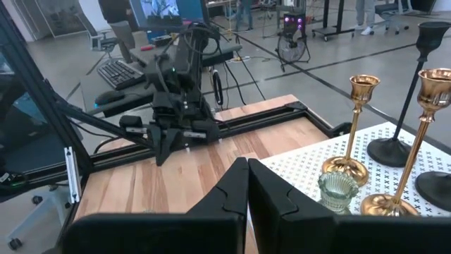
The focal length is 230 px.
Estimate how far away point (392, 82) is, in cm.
274.9
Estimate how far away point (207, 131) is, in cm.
51.8
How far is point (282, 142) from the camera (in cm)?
70.3
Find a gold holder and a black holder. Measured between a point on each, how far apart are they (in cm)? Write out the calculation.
Gold holder: at (382, 204), depth ≈ 29.1 cm
Black holder: at (389, 151), depth ≈ 37.1 cm
Gap across the image ≈ 8.9 cm
Depth gap = 37.1 - 29.1 = 8.0 cm
Straight-line distance = √(gap across the image² + depth gap²) = √(8.9² + 8.0²) = 12.0 cm
